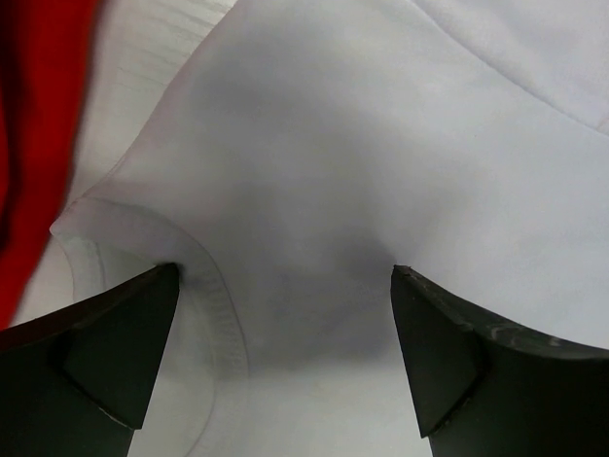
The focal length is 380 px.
**Pixel [518, 410] or pixel [508, 248], which one's closer?**
Pixel [518, 410].

**How far away from the viewer does pixel [548, 265] sit?**
15.8 centimeters.

**How far is pixel [202, 238] from where the picture was taken?**
14.6 centimeters.

**depth of pixel [573, 136]**
14.0 centimeters.

**Tell me how far into the scene pixel [163, 86] sits, measured from the camera.**
12.6 centimeters.

